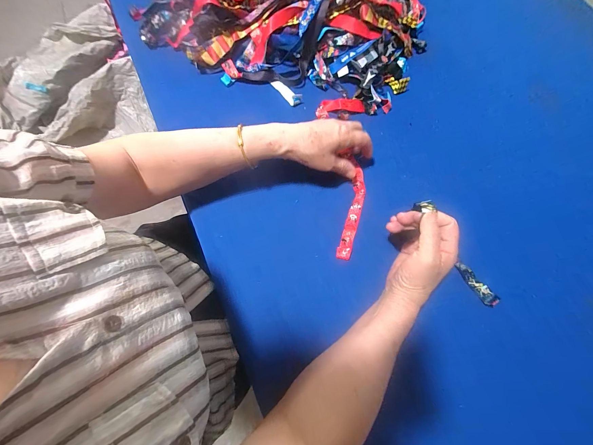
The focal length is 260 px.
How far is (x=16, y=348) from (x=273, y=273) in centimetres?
30.6

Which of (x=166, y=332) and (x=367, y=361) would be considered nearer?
(x=166, y=332)

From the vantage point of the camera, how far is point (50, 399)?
0.503 feet

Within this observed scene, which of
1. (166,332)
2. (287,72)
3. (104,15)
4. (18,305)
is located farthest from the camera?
(104,15)

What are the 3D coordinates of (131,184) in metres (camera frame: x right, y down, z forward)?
(-0.215, -0.050, 0.341)

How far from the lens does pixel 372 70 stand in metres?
0.480

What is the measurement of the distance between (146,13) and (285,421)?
756 mm

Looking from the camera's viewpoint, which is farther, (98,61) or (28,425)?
(98,61)

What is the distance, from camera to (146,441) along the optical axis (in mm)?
176

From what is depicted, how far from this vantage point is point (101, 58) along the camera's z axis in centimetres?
115.2

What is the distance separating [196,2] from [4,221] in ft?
1.676

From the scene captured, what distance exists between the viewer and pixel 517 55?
1.951 feet

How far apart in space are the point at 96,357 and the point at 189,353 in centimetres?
7.3

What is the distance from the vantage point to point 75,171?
25.8 cm

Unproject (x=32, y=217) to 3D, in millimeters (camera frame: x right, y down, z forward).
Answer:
(-193, -3, 190)

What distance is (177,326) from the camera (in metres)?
0.242

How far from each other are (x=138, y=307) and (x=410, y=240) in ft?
1.174

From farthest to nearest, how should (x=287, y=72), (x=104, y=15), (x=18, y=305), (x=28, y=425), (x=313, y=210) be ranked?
(x=104, y=15)
(x=287, y=72)
(x=313, y=210)
(x=18, y=305)
(x=28, y=425)

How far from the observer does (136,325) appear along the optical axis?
21.2 centimetres

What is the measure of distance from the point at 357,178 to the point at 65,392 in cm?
41.8

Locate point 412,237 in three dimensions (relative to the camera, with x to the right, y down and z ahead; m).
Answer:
(0.177, 0.024, 0.399)

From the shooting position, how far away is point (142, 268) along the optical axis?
237 millimetres
